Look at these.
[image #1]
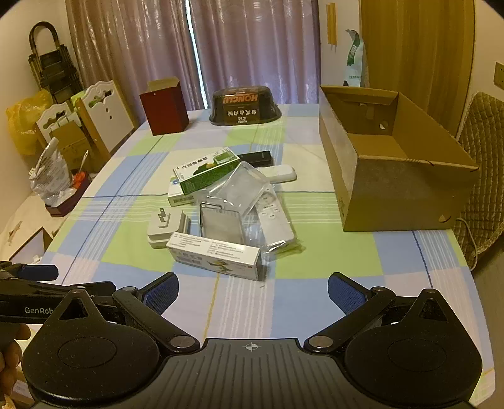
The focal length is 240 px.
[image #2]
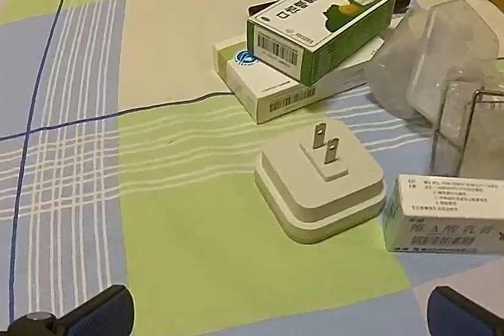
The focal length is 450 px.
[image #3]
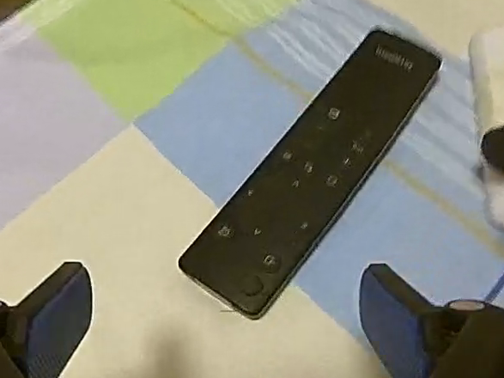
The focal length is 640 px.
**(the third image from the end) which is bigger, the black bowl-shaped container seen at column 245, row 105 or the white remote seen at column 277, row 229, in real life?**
the black bowl-shaped container

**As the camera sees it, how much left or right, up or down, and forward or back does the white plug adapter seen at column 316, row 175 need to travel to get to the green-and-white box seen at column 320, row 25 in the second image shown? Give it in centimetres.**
right: 0.7 cm, then up: 10.0 cm, then forward: 4.6 cm

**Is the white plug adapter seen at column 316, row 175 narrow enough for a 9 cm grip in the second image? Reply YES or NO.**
YES

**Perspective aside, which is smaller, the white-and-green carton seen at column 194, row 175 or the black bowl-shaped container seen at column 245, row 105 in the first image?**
the white-and-green carton

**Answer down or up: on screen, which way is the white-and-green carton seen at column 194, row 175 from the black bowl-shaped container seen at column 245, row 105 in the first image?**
down

